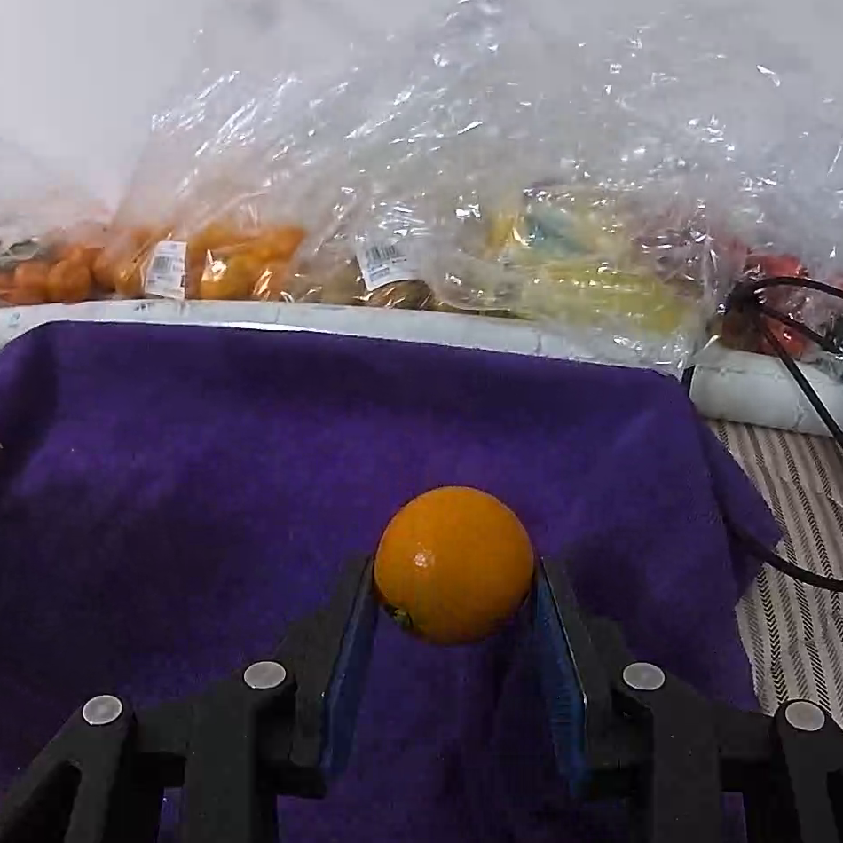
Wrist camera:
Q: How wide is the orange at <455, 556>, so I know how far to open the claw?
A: 3.2 centimeters.
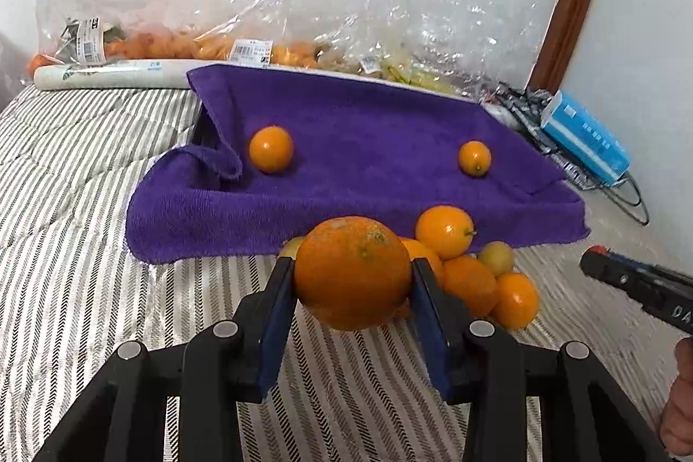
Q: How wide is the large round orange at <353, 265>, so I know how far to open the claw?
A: 4.0 centimeters.
